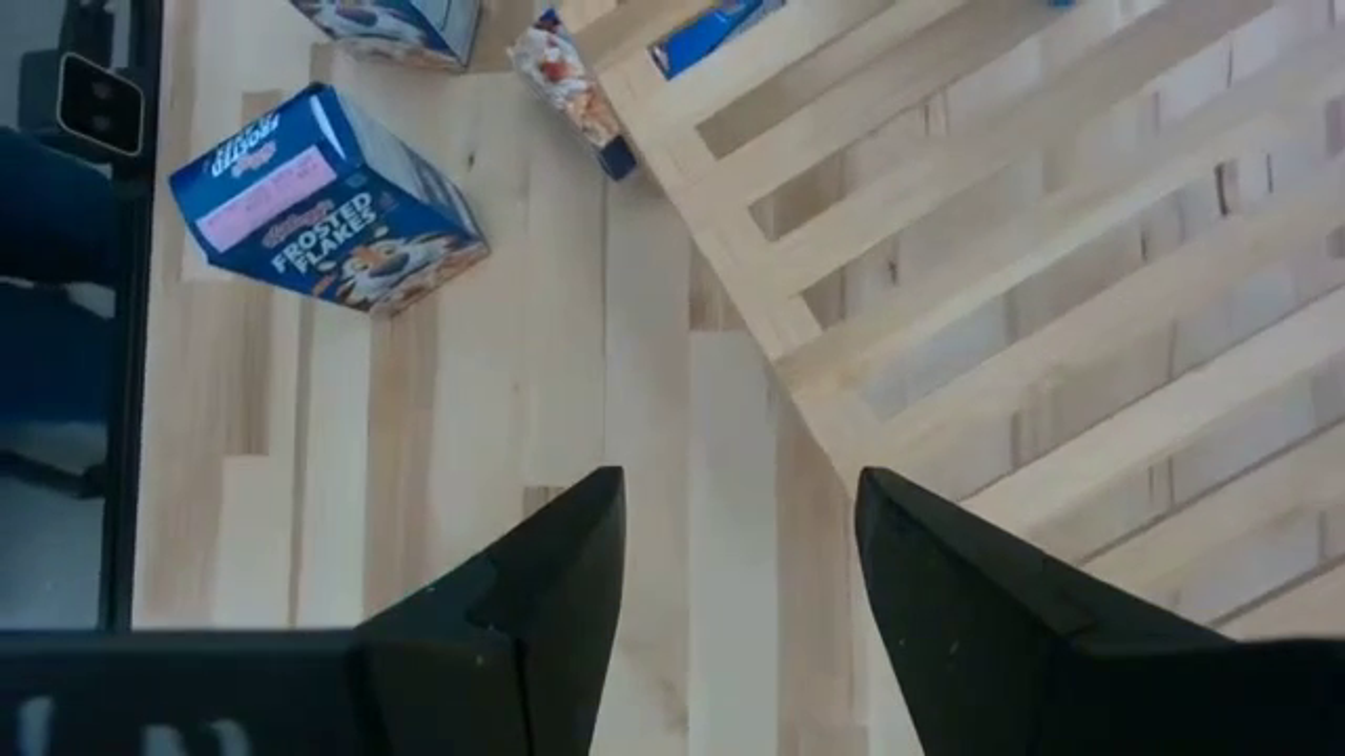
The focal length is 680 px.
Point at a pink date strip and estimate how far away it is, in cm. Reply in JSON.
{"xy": [305, 175], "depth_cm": 24.5}
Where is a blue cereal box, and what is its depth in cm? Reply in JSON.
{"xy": [324, 213], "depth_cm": 26.3}
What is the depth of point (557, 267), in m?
0.358
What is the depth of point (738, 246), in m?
0.179
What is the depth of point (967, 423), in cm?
16.8
